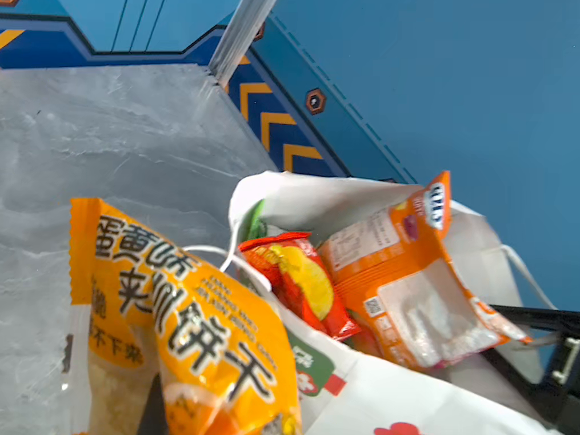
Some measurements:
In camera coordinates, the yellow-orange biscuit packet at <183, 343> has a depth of 8.0 cm.
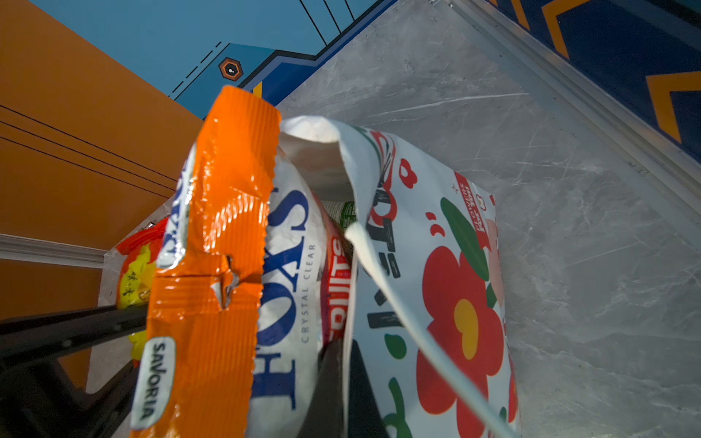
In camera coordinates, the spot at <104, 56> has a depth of 43.3 cm.
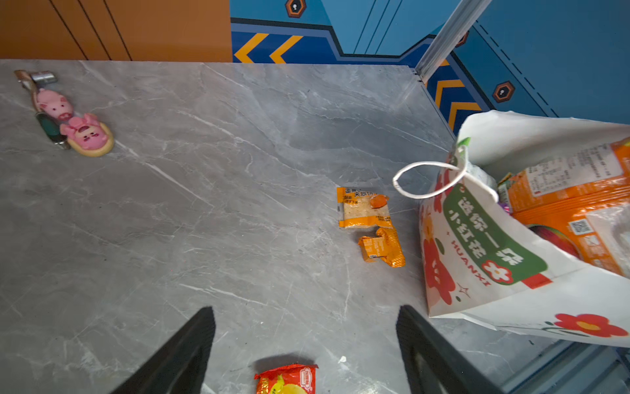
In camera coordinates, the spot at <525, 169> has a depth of 24.4 cm.
